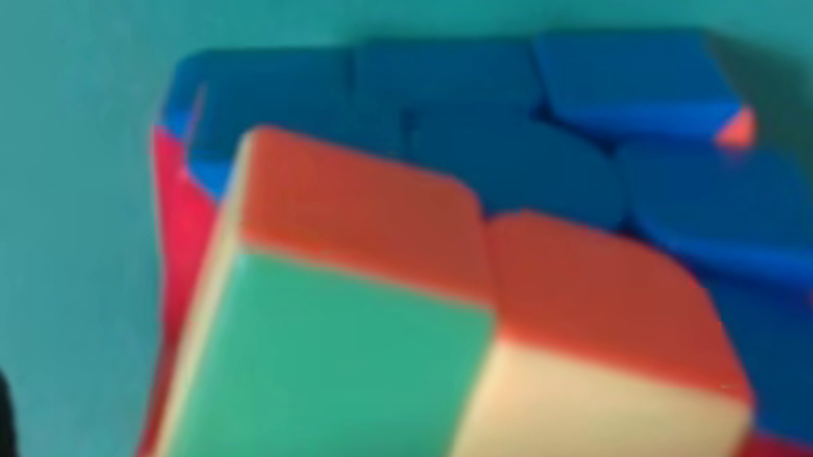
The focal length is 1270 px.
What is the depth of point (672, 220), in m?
0.109
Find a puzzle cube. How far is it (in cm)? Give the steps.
Pixel: (605, 426)
Endpoints: (479, 386), (742, 438)
Span in pixels = sqrt((742 - 479)^2 + (438 - 386)^2) = 268 px
True span: about 1.9 cm
Depth = focal length * true span / span in pixels = 1270 * 1.9 / 268 = 9.0 cm
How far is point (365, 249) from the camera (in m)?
0.087
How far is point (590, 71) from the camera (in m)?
0.129
